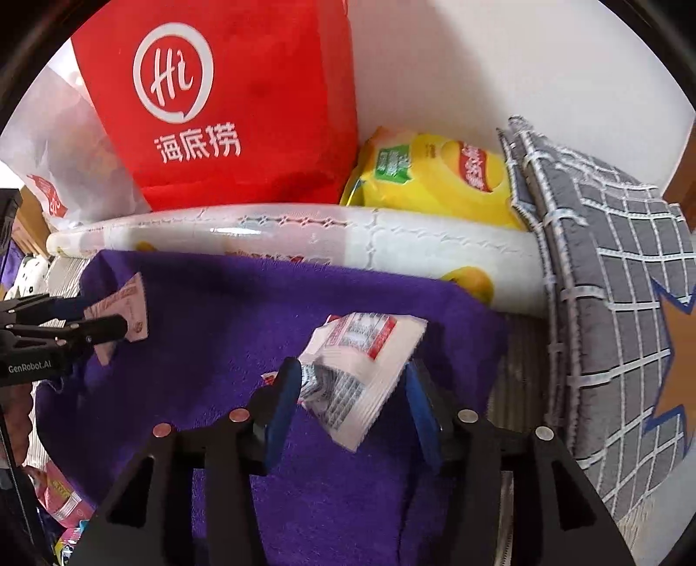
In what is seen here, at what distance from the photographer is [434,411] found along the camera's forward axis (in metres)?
0.077

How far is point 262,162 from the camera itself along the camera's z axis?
0.164 m

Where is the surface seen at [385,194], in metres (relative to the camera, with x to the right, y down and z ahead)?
(0.023, -0.074, 0.184)

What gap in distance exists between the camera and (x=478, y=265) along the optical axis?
14.6cm

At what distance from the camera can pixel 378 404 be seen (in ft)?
0.372

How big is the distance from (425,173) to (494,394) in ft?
0.551

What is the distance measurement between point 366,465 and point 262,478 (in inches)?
2.40

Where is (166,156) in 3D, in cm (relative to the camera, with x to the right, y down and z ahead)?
(-16.1, -12.0, 16.7)

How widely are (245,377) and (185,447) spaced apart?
93 mm

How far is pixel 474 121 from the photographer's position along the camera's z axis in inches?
8.08

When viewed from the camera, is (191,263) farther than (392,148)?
No

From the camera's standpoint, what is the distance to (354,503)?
0.372ft

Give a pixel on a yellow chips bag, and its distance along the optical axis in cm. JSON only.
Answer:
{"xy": [435, 179], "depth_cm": 18.8}

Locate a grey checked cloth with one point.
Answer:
(609, 270)

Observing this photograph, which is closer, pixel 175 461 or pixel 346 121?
pixel 175 461

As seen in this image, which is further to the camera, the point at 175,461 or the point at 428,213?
the point at 428,213

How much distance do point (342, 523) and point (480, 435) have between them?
0.103 meters

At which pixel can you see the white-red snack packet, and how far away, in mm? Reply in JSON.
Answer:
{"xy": [361, 366], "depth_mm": 125}

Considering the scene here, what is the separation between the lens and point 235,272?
6.51 inches

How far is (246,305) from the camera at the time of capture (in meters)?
0.173
